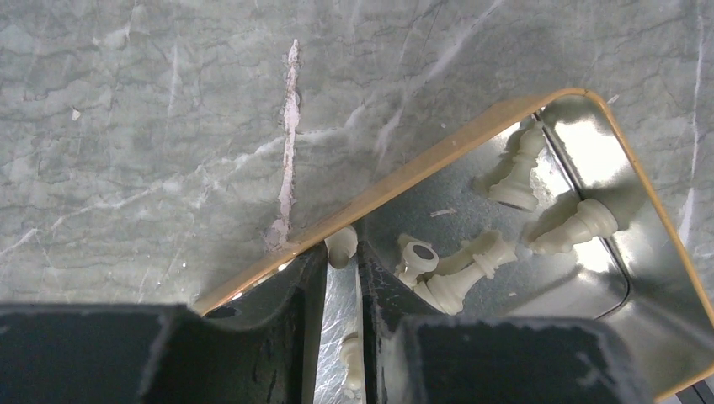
What distance is the spot at pixel 416,218 from the camera at, in mm? 162 millimetres
Distance of the spot at pixel 241,385 from the lens, in mm? 52 millimetres
Checking: how far is the spot at pixel 589,307 from my camera right now, in mm? 171 millimetres
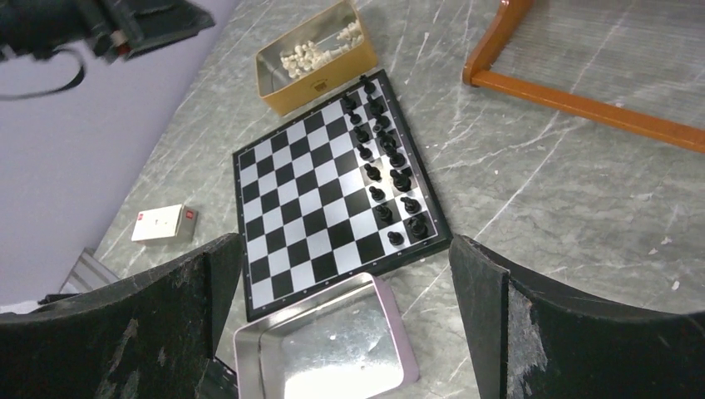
What distance is the spot at pixel 286,165 from the camera at, in mm? 535 millimetres
Distance of the spot at pixel 401,268 from the lens, in mm? 418 millimetres
Checking: how far is the spot at pixel 528,87 from my camera right now, in mm? 409 millimetres
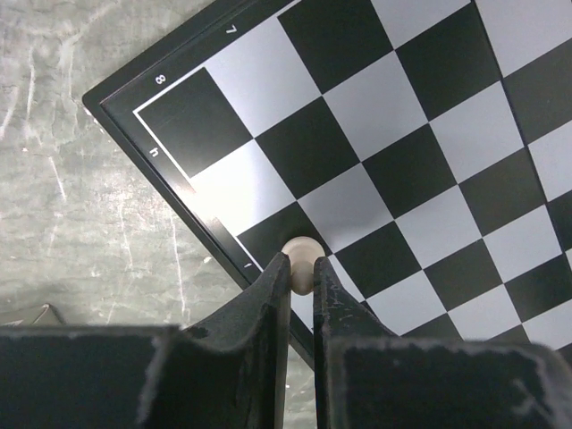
What distance is the spot at pixel 273,264 from the camera at, in mm? 131 millimetres
Distance of the spot at pixel 180,29 from the lens, in mm? 141 millimetres
Checking: how far is the spot at pixel 12,247 from my camera right now, in mm? 195 millimetres
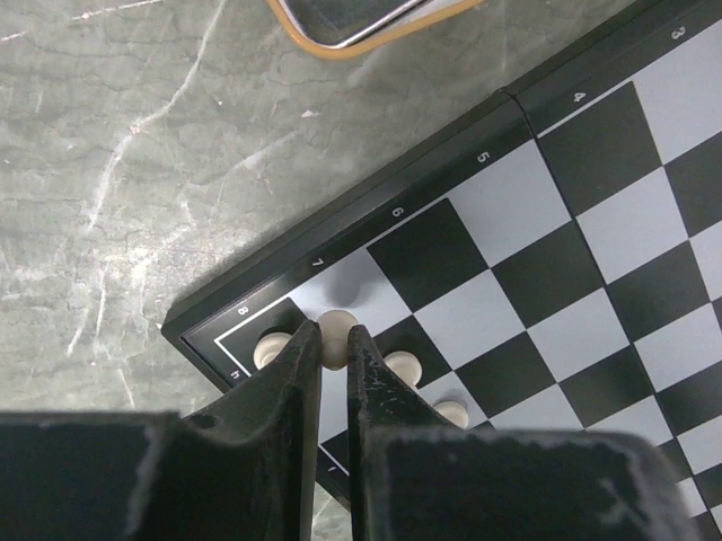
What distance is the spot at pixel 370,299 from the camera at, in mm? 172 millimetres
Distance of the spot at pixel 223,322 from the lens, in mm? 171 millimetres
Checking: how far is the spot at pixel 569,296 from my camera right now, in mm? 178 millimetres
